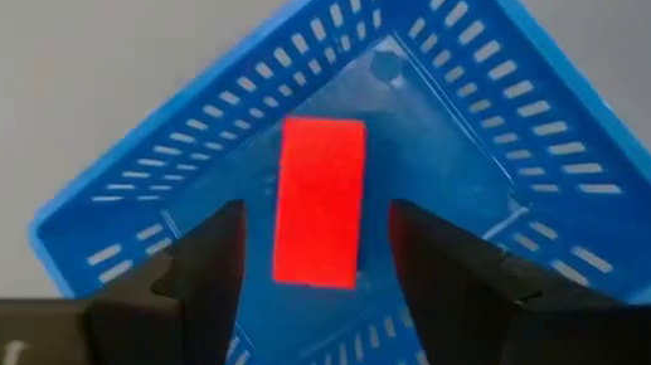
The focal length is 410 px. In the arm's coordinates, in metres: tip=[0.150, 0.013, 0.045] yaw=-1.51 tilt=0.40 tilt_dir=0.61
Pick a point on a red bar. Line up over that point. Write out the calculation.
Red bar: pixel (319, 203)
Going straight down, the gripper lands at: (326, 198)
Offset right in the image ≈ -0.002 m
Offset up in the image ≈ -0.001 m
Image right, in the arm's axes = (cos(yaw), sin(yaw)) = (cos(-1.51), sin(-1.51)) = (0.061, -0.998)
Image up, in the arm's axes = (-sin(yaw), cos(yaw)) = (0.998, 0.061)
Move = offset right × image right + offset up × image up = -0.002 × (0.061, -0.998) + (-0.001) × (0.998, 0.061) = (-0.001, 0.002) m
Target = tip + move = (0.150, 0.013) + (-0.001, 0.002) = (0.149, 0.015) m
Distance to move = √((-0.001)² + 0.002²) = 0.002 m
Lined up to begin with (within 0.02 m)? 0.002 < 0.02, so yes
